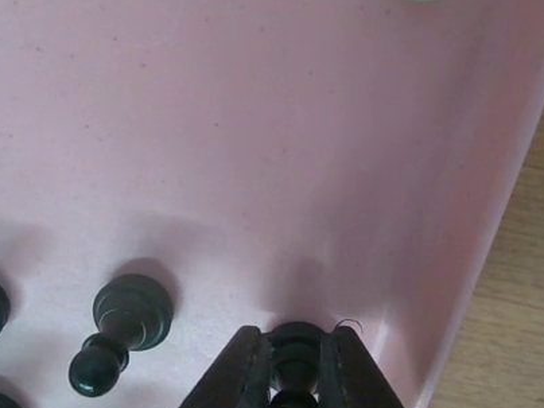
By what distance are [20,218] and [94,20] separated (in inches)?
1.66

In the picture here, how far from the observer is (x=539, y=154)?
9.3 centimetres

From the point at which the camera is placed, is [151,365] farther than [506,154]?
Yes

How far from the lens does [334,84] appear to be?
0.09 m

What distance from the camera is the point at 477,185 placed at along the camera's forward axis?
0.296 ft

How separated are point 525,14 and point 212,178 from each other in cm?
6.1

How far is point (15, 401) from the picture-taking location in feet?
0.40

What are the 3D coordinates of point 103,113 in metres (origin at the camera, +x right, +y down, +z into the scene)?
(-0.031, -0.016, 0.096)

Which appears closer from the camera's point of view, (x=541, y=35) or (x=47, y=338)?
(x=541, y=35)

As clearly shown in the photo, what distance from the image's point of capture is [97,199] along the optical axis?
0.10m

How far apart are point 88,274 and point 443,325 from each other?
0.07 metres

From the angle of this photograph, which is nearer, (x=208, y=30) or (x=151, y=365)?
(x=208, y=30)

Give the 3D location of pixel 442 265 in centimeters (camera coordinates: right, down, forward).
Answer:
(3.1, 1.1, 9.7)

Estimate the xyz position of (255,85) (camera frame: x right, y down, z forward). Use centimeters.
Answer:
(-0.3, -2.1, 9.2)

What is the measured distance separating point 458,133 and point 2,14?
0.08 meters

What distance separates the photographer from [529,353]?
109 millimetres

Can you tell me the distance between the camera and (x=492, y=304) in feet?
0.35

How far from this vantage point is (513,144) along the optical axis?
8.4 centimetres

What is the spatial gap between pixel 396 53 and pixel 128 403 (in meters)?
0.09

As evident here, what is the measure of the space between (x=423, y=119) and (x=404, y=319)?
0.04 m

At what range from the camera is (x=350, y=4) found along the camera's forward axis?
8.5 cm
